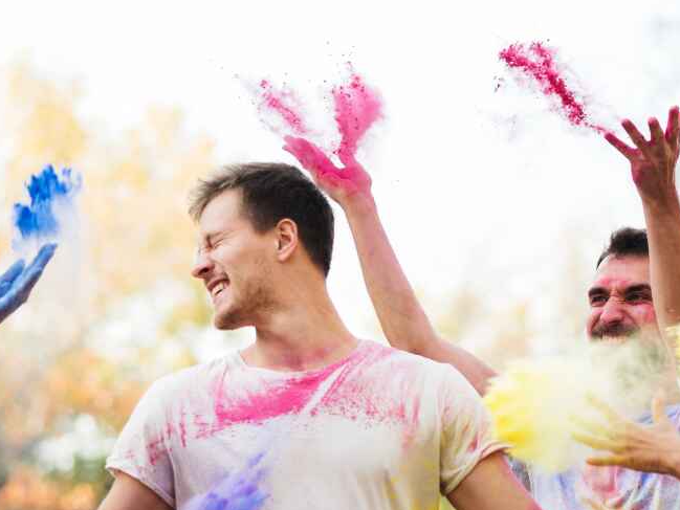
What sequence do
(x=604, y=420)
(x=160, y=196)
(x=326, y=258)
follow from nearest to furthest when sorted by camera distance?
(x=604, y=420), (x=326, y=258), (x=160, y=196)

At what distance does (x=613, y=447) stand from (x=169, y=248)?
51.1 ft

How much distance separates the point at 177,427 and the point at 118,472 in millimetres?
203

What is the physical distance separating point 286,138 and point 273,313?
78 centimetres

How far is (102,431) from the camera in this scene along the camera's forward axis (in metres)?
19.3

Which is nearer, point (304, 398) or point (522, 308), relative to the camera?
point (304, 398)

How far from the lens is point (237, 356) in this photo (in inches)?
143

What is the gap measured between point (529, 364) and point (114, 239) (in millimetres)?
14770

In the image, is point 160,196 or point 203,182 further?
point 160,196

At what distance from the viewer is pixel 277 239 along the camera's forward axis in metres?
3.77

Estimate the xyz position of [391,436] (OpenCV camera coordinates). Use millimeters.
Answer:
(136, 480, 3333)

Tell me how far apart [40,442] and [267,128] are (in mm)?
17174

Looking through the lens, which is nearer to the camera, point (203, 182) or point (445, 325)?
point (203, 182)

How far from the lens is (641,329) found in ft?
14.0

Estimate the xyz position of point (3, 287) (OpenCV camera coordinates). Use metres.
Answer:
(-1.04, 0.10, 3.89)

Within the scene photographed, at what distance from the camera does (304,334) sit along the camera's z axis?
3625 mm

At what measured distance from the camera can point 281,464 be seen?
3327mm

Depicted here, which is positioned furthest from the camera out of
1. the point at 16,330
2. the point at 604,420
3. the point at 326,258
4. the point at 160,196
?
the point at 160,196

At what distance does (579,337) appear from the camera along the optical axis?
15.0 feet

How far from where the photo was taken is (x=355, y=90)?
14.0 feet

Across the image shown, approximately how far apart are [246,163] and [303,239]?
12.3 inches

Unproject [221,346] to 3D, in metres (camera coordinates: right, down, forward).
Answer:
(-1.60, 1.23, 17.00)

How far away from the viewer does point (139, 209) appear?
57.8 feet
